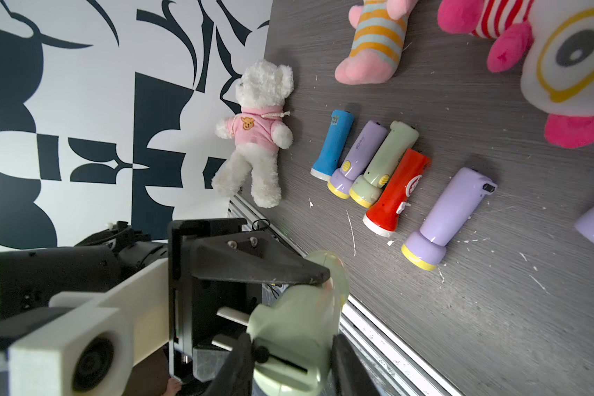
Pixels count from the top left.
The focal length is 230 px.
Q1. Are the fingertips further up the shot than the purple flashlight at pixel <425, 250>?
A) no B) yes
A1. A

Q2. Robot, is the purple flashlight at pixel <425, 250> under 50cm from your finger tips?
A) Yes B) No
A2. A

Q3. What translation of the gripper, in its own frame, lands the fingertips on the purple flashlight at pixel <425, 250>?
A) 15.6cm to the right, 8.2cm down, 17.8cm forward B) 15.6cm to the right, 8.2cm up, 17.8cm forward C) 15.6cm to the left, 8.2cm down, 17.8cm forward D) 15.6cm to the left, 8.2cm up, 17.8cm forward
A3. A

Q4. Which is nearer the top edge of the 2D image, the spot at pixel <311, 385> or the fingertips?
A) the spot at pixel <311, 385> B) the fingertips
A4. B

